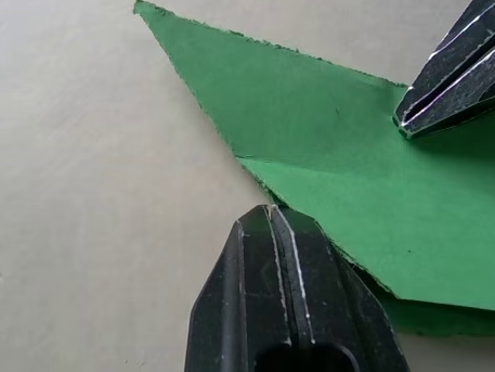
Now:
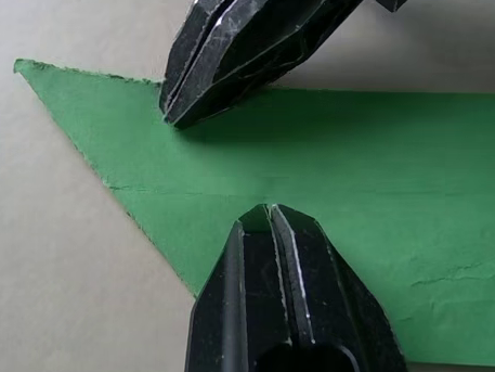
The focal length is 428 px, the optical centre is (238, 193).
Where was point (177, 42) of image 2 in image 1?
moved
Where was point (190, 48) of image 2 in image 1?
moved
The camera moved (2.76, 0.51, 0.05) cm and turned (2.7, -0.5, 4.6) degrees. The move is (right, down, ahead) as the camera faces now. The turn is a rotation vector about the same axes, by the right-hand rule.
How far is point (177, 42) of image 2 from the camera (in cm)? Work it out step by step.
In image 1: it moved, so can't triangulate
Depth by eye ≈ 10.6 cm
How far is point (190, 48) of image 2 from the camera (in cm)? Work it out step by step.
In image 1: it moved, so can't triangulate
Depth by eye ≈ 10.2 cm
